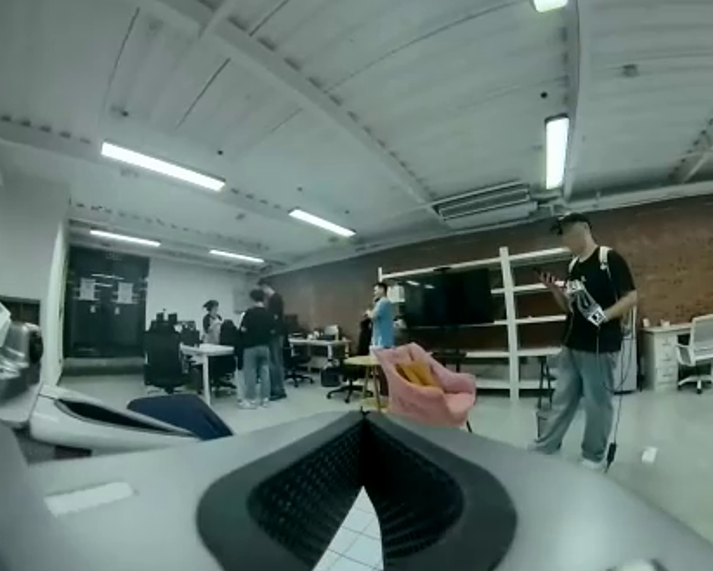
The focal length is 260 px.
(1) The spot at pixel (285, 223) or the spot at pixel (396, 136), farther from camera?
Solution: the spot at pixel (285, 223)
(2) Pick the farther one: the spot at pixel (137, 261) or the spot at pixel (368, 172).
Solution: the spot at pixel (137, 261)
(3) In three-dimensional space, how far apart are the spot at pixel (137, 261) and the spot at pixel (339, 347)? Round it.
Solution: about 4.7 m
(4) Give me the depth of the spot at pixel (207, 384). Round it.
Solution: about 3.1 m
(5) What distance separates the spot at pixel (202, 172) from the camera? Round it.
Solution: about 2.1 m
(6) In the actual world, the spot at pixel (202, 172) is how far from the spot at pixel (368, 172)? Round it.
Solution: about 1.8 m
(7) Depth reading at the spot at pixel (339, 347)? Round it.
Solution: about 5.1 m
